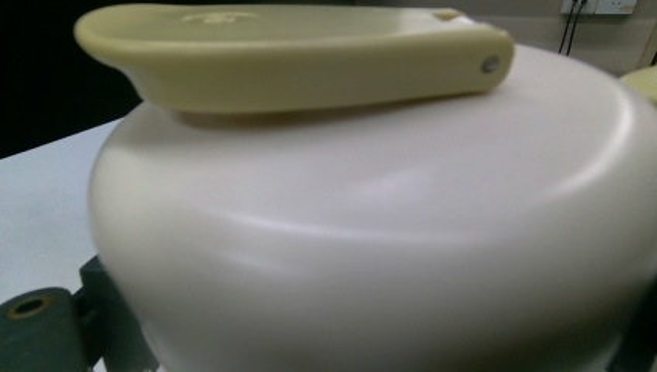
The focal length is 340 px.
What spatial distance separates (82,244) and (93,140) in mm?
173

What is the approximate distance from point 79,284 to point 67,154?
7.53 inches

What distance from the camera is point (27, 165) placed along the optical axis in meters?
0.297

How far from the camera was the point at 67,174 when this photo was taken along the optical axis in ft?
0.904

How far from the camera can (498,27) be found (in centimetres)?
111.3

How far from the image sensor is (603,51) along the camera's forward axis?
1003 millimetres

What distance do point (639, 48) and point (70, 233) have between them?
135.7cm

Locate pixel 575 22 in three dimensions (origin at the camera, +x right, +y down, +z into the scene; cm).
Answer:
(74.2, -48.9, 100.2)

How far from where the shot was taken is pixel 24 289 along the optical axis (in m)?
0.175

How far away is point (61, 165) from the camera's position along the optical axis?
11.46 inches

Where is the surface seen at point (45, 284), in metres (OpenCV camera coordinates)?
(-0.149, 0.052, 0.176)

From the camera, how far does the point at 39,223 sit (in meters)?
0.222

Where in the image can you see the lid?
(298, 78)

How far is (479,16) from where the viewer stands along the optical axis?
1124mm
